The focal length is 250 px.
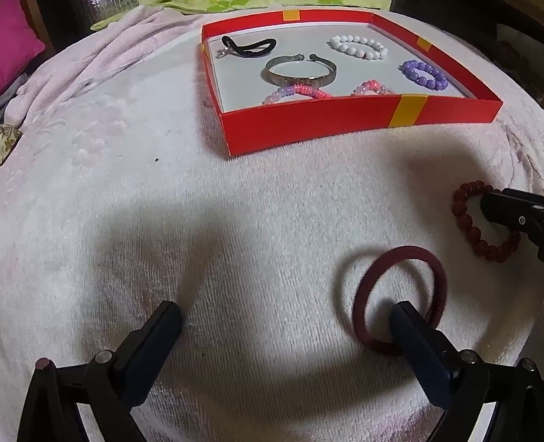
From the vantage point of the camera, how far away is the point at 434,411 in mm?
72

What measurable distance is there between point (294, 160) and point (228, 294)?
0.281 ft

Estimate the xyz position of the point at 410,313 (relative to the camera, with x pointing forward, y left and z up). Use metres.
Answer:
(0.085, -0.056, -0.037)

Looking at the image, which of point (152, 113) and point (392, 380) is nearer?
point (392, 380)

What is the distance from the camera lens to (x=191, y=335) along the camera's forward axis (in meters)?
0.102

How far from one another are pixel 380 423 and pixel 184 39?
52.9 centimetres

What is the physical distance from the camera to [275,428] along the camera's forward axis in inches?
3.11

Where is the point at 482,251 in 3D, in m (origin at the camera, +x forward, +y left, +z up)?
(0.104, -0.118, -0.016)

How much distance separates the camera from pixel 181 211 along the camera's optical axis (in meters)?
0.137

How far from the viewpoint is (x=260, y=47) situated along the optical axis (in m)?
0.235

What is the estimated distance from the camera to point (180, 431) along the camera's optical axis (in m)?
0.078

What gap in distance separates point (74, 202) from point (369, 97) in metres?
0.218

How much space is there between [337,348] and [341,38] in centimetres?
31.1

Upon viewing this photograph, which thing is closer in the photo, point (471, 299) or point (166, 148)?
point (471, 299)

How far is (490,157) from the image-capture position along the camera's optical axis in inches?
5.65

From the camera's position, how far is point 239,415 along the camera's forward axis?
3.25 inches

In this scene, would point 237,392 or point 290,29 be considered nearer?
point 237,392

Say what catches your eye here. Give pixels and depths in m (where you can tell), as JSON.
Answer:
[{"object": "silver cuff", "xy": [301, 71], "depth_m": 0.194}, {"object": "red tray", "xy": [362, 116], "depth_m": 0.142}, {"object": "maroon hair ring", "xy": [399, 300]}, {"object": "dark red bead bracelet", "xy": [480, 226]}]
